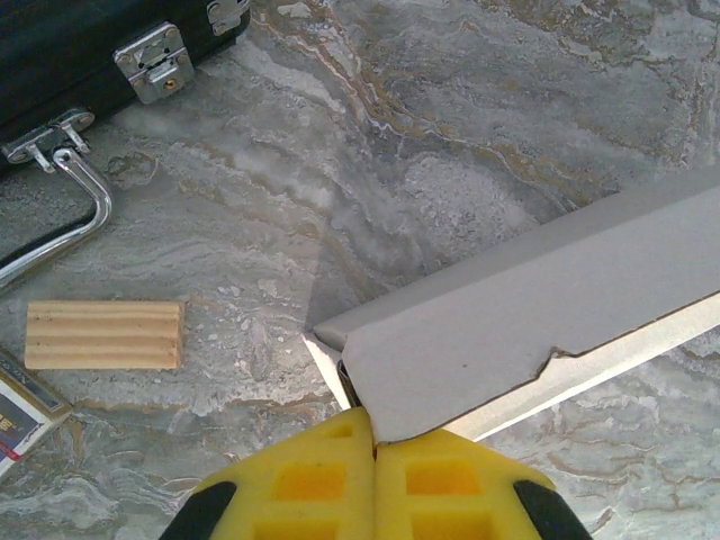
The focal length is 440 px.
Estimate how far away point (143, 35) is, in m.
0.161
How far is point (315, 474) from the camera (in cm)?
7.2
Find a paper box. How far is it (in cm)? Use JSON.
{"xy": [529, 305], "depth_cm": 9.2}
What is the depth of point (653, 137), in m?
0.265
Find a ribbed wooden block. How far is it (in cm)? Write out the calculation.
Pixel: (105, 333)
Edges: (104, 300), (104, 368)
Apparent size = 368 - 300 = 68 px
Real size ≈ 2.9 cm
Distance = focal length * real size / apparent size = 440 * 2.9 / 68 = 18.8 cm
